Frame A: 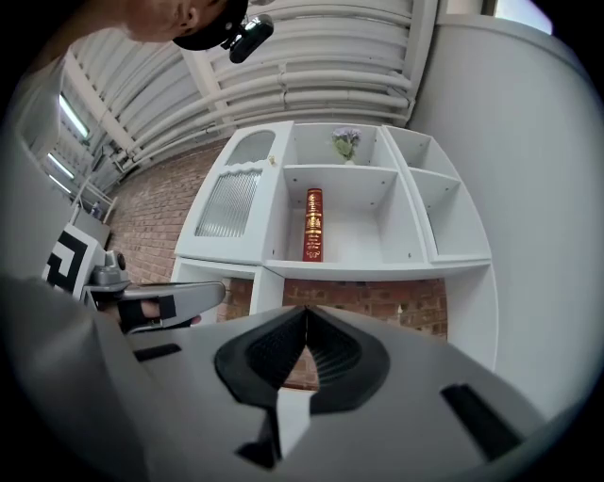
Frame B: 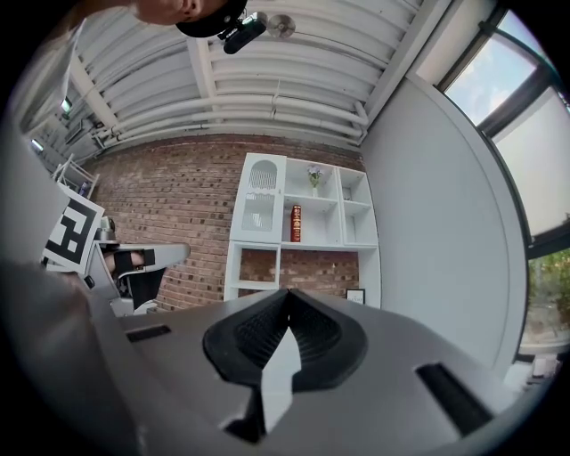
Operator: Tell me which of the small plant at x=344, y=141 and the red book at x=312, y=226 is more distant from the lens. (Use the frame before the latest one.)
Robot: small plant
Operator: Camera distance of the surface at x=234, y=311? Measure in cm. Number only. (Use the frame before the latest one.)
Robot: 56.0
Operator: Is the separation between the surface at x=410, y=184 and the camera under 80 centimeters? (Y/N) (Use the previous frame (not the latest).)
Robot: Y
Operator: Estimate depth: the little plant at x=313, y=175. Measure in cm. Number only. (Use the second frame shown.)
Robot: 95.6
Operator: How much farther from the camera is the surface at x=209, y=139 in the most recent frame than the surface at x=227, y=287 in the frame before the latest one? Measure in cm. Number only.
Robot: 70.0
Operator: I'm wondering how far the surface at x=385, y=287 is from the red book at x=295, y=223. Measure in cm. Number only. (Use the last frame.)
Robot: 102.2
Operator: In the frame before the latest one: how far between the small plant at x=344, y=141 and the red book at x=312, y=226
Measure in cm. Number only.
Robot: 39.5
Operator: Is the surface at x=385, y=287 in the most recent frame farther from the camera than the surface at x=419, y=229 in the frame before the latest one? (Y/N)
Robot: Y
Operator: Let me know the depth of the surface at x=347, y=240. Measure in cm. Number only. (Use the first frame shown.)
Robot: 56.9
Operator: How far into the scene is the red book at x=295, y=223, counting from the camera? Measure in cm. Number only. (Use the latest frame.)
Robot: 89.2
